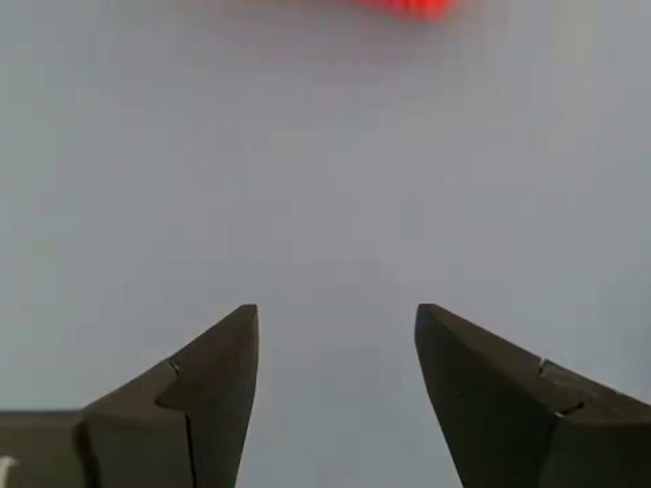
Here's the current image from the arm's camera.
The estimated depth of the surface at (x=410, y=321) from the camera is 0.17 m.
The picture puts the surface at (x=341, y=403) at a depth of 0.17 m.
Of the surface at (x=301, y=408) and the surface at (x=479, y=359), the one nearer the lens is the surface at (x=479, y=359).
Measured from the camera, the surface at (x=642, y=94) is 0.20 m away.
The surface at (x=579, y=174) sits 0.19 m from the camera.
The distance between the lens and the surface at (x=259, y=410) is 0.16 m.
